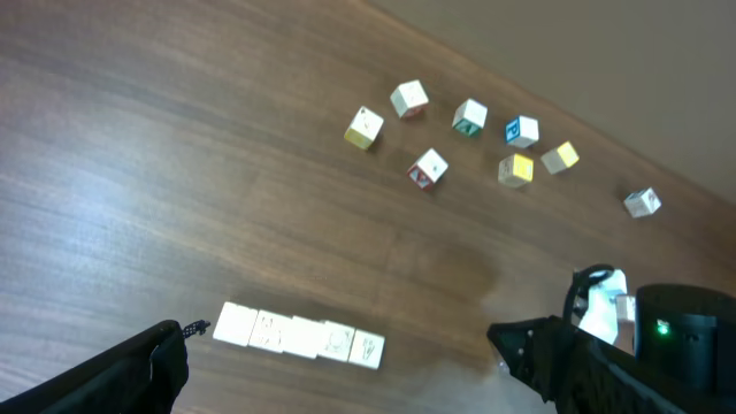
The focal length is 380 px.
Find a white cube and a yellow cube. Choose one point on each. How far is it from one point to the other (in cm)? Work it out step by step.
White cube: at (409, 99), depth ≈ 43.8 cm
Yellow cube: at (518, 166), depth ≈ 46.9 cm
Difference across the image ≈ 15.8 cm
Depth difference = 46.9 - 43.8 = 3.1 cm
Straight-line distance = sqrt(difference across the image^2 + depth difference^2) = sqrt(15.8^2 + 3.1^2) = 16.1 cm
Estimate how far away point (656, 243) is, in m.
0.566
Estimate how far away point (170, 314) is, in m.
0.326
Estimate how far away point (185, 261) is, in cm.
34.1
